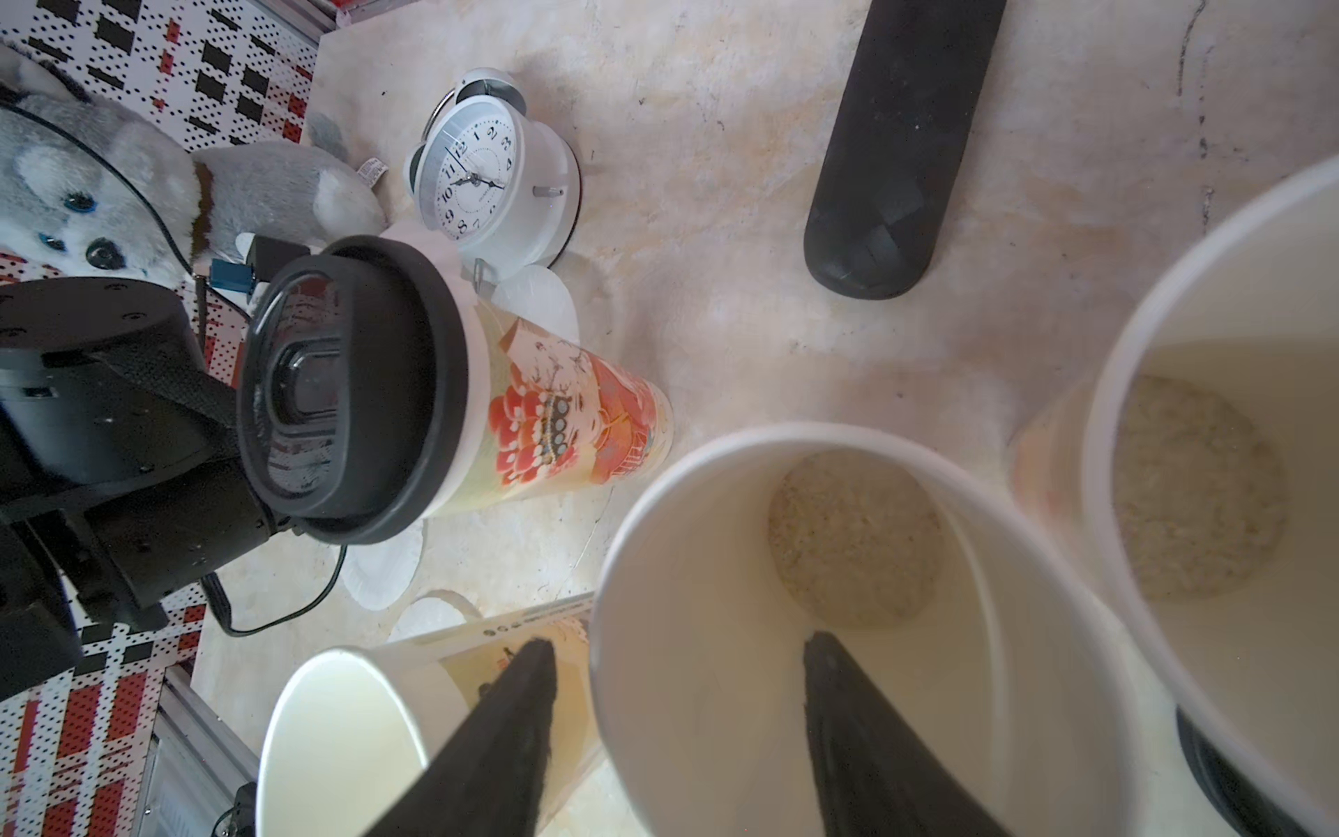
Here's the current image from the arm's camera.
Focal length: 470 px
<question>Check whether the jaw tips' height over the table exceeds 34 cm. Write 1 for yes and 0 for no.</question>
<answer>0</answer>
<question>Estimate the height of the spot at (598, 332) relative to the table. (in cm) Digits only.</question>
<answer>0.0</answer>
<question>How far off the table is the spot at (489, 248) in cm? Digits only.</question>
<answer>4.3</answer>
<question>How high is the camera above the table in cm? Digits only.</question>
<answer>26.1</answer>
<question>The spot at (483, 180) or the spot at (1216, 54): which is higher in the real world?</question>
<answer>spot at (483, 180)</answer>
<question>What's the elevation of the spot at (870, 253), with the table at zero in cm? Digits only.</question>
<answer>2.9</answer>
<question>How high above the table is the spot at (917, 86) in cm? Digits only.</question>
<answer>3.4</answer>
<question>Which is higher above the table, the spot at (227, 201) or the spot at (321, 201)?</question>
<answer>spot at (227, 201)</answer>
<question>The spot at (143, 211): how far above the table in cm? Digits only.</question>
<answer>15.3</answer>
